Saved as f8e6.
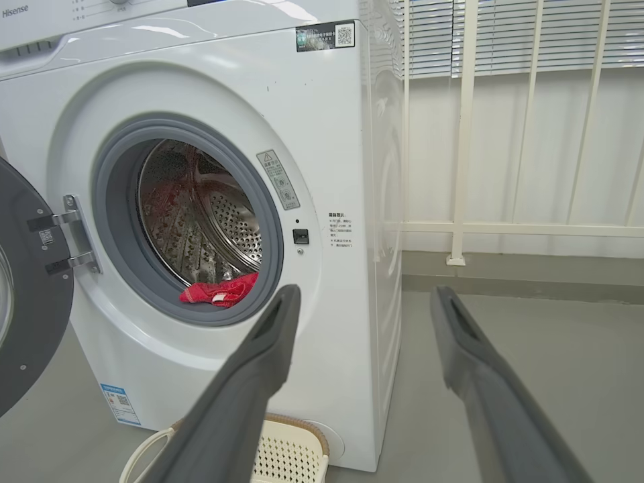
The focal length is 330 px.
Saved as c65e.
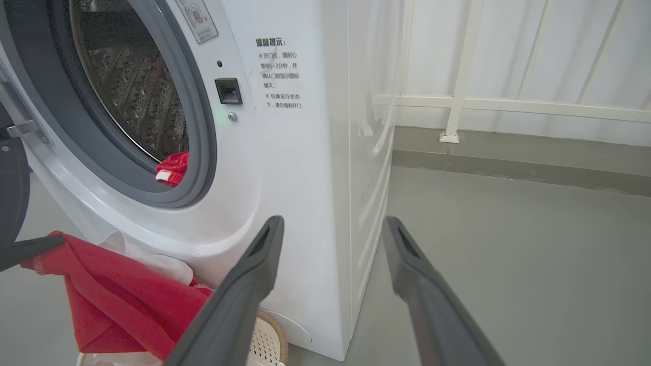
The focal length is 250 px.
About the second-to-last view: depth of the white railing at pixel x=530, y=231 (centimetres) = 125.9
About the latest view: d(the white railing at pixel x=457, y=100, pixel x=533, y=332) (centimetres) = 86.0
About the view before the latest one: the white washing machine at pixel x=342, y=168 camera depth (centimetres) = 41.7
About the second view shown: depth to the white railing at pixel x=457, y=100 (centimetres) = 100.0
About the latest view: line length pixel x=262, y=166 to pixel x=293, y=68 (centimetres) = 9.4
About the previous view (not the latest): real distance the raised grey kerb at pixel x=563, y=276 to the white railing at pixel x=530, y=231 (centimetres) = 21.3
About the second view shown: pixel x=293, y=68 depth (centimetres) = 17.3
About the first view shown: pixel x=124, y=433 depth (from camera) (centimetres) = 77.9
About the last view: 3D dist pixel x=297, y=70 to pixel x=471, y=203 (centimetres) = 86.3
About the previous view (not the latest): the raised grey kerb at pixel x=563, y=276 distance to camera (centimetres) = 117.0
